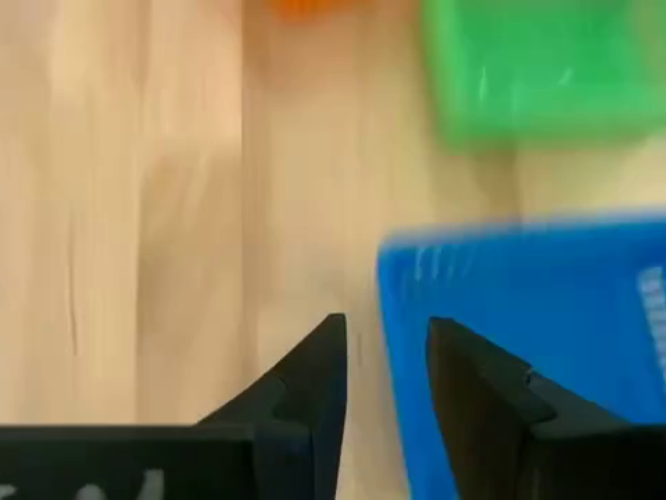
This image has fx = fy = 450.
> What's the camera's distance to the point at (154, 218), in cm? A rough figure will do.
21 cm
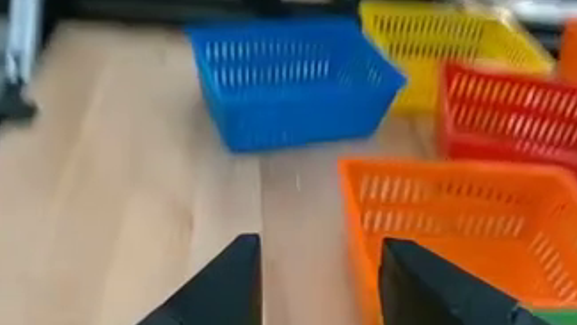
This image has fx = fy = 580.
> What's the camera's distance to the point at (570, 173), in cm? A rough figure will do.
40 cm
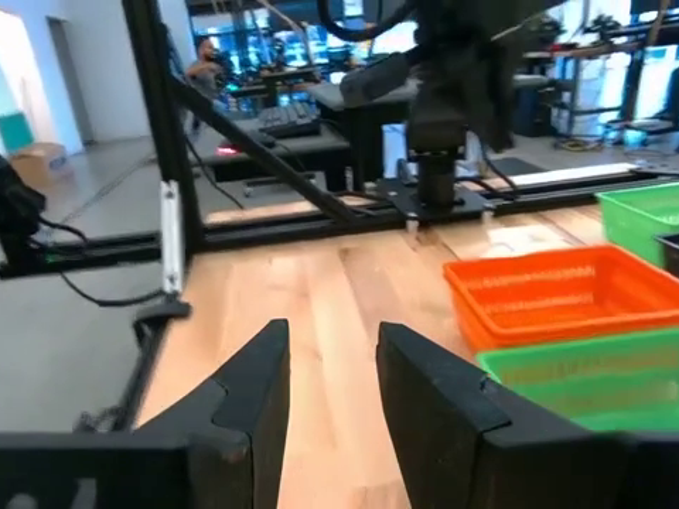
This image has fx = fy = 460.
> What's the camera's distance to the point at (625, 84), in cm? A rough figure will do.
421 cm
